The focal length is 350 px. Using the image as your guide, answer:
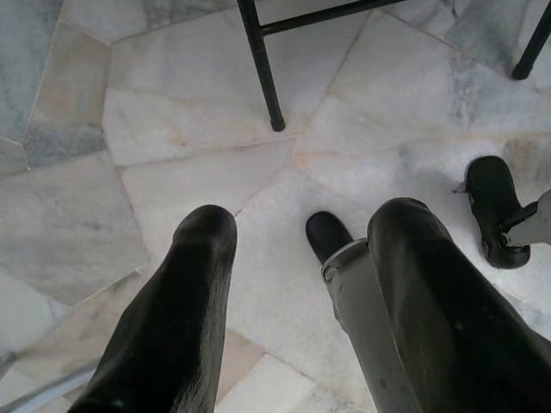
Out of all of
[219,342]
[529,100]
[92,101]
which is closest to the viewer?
[219,342]

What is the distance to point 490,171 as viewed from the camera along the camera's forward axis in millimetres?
555

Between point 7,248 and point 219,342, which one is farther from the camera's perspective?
point 7,248

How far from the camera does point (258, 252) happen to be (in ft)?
2.02

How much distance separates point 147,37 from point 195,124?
187 millimetres

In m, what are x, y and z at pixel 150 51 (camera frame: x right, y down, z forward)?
(-0.227, -0.287, 0.628)

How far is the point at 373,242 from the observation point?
0.329 feet

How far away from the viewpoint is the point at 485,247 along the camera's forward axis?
56.6 cm

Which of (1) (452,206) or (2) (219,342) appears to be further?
(1) (452,206)

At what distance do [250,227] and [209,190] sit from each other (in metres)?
0.10

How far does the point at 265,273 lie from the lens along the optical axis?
0.62 metres

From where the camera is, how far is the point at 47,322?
65.9cm

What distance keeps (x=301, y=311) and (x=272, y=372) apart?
0.13m

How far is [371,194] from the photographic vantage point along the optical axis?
597 millimetres

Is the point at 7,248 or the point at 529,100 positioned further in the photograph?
the point at 7,248

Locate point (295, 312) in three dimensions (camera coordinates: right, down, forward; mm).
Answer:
(42, 194, 609)

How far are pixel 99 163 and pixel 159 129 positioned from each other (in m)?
0.14

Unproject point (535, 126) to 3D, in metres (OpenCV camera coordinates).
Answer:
(0.450, -0.133, 0.566)

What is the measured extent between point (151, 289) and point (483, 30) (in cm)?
71.3

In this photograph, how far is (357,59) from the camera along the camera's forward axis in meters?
0.59

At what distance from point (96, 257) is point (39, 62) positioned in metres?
0.39

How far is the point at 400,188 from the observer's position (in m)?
0.59

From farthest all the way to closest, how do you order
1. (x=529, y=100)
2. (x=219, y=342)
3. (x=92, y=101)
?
(x=92, y=101) > (x=529, y=100) > (x=219, y=342)
